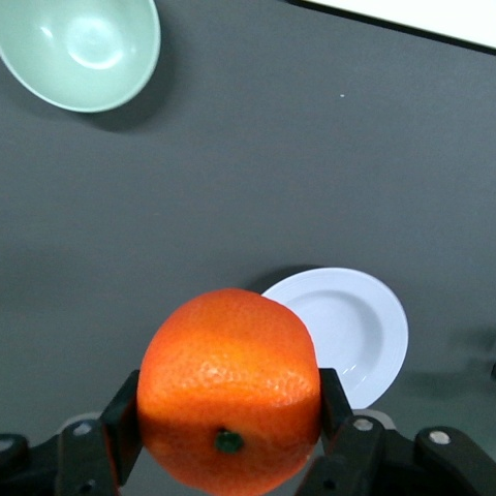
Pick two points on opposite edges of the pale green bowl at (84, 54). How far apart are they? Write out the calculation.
Actual size ≈ 12.9 cm
Opposite edges: (0, 56), (157, 56)
Size in pixels = 157 - 0 = 157 px
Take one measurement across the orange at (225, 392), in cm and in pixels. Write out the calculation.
Actual size ≈ 5.9 cm
Opposite edges: (137, 392), (319, 392)
Size in pixels = 319 - 137 = 182 px
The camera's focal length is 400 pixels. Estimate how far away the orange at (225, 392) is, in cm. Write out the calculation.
Depth = focal length * actual size / size in pixels = 400 * 5.9 / 182 = 13.0 cm
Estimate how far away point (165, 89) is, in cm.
40.4
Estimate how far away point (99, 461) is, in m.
0.094
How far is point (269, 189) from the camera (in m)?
0.452
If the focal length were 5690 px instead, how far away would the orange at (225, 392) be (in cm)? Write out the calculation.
Depth = focal length * actual size / size in pixels = 5690 * 5.9 / 182 = 184.5 cm
